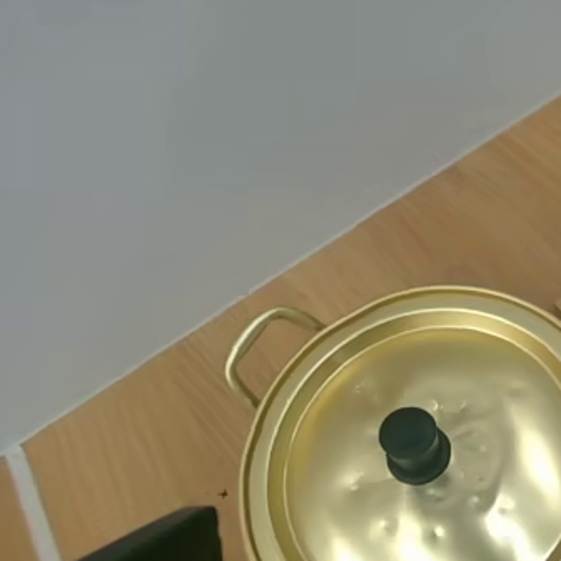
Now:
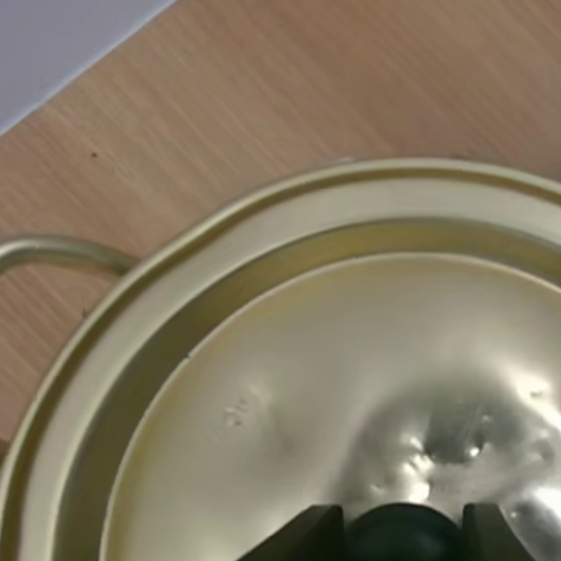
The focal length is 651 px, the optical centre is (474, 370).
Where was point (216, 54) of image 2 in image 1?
[374, 248]
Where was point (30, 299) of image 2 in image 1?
[261, 365]
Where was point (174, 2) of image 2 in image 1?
[357, 224]
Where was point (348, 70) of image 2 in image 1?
[440, 257]
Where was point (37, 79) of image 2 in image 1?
[285, 259]
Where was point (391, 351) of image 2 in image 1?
[428, 366]
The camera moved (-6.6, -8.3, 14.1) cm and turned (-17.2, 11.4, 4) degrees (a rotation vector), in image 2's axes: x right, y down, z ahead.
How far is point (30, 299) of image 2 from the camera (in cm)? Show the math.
Same point in image 1: (261, 365)
Lens distortion: small
With the camera's turn undone = (261, 365) rotated by (17.2, -11.4, -4) degrees = (82, 175)
Shift in y = 175 - 299 = -124 px
Pixels from centre = 175 - 370 = -195 px
Depth = (focal length · move down - pixels from centre · move ahead) / shift = (651 · (-8.3) - (-195) · 14.1) / (-124) = (-5403.3 - (-2749.5)) / (-124) = -2653.8 / (-124) = 21.4 cm
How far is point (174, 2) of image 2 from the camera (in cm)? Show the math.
Same point in image 1: (357, 224)
Lens distortion: too large to triangulate
Depth ≈ 22.8 cm
